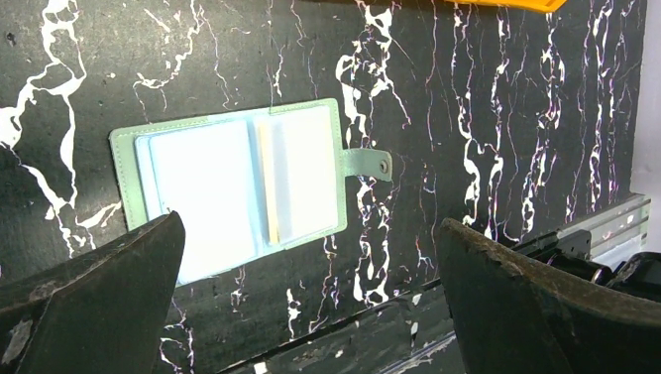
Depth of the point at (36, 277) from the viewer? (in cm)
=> About 9.0 cm
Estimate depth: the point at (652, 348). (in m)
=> About 0.057 m
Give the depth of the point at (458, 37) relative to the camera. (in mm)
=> About 389 mm
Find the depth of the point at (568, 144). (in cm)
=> About 53.5 cm
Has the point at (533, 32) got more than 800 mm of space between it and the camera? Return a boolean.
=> False
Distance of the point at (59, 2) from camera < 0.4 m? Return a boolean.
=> True
